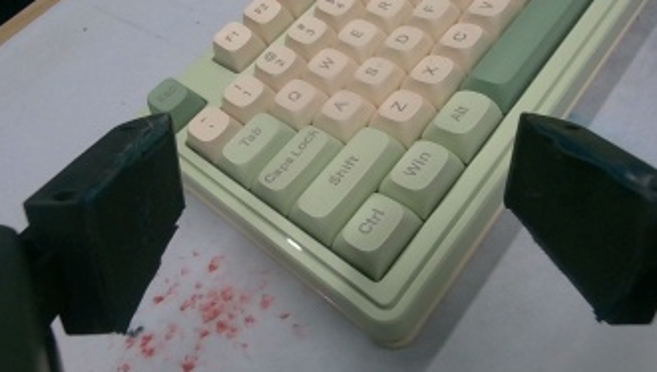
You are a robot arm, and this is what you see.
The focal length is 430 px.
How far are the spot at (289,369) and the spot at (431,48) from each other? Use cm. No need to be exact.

Approximately 12 centimetres.

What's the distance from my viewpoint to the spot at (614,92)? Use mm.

Depth: 159 millimetres.

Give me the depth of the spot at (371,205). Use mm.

Its depth is about 130 millimetres.

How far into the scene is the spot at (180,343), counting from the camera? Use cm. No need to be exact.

About 15 centimetres from the camera.

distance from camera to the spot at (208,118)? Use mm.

Around 162 millimetres.

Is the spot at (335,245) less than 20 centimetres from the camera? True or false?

true

